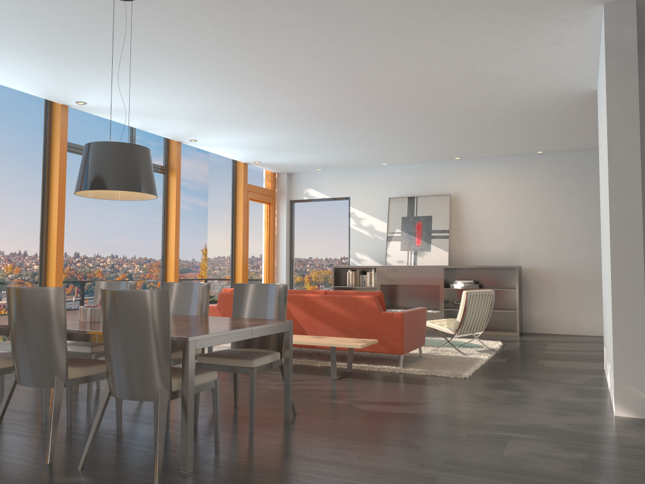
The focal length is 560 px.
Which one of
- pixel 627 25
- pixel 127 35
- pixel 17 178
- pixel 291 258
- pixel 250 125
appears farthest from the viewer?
pixel 291 258

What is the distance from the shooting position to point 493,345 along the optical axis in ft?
25.7

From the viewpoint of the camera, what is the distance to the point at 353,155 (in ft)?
33.2

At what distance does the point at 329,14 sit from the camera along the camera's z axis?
14.9ft

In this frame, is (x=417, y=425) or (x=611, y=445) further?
(x=417, y=425)

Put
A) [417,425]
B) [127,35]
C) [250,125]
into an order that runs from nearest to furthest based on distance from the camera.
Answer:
[417,425]
[127,35]
[250,125]

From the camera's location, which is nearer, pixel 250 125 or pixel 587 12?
pixel 587 12

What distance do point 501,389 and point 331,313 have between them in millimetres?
1964

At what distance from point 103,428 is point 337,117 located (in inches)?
200

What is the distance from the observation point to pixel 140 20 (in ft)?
15.3

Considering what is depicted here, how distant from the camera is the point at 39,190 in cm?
695

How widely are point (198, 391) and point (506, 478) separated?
1.71 m

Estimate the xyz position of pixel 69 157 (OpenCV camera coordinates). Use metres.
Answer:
(-3.34, -1.05, 7.37)

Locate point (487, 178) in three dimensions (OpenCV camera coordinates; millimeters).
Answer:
(3034, -1072, 10249)

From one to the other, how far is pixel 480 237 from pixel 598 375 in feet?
15.3

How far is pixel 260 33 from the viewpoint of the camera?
16.1 feet

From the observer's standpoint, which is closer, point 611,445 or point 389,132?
point 611,445

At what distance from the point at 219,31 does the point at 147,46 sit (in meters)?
0.80

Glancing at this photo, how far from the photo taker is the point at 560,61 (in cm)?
553

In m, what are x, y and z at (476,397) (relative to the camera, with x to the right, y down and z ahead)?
(1.31, 1.36, 4.74)

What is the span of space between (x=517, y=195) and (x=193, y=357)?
8.29 m

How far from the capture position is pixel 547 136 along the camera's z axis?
860cm

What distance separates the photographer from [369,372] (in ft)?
19.3
